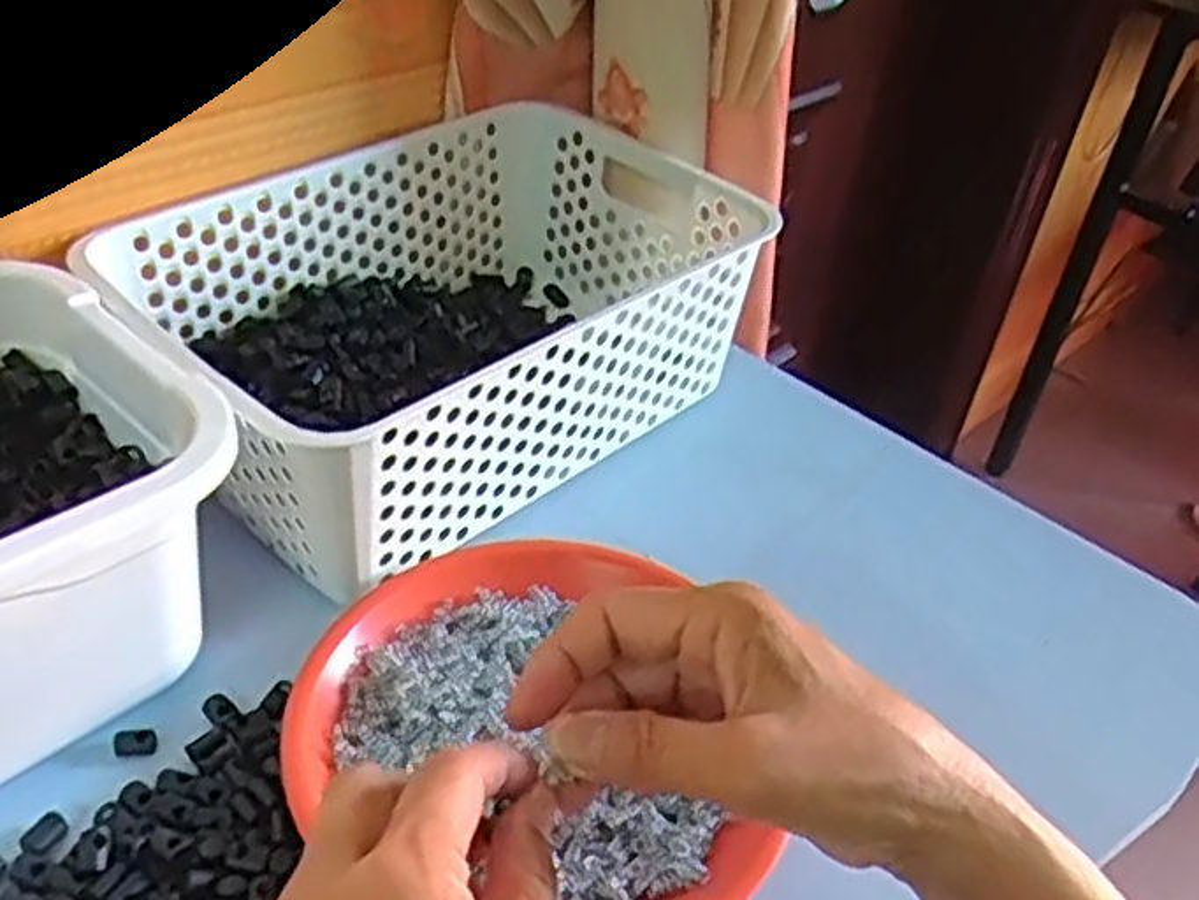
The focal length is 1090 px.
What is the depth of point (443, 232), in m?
0.526
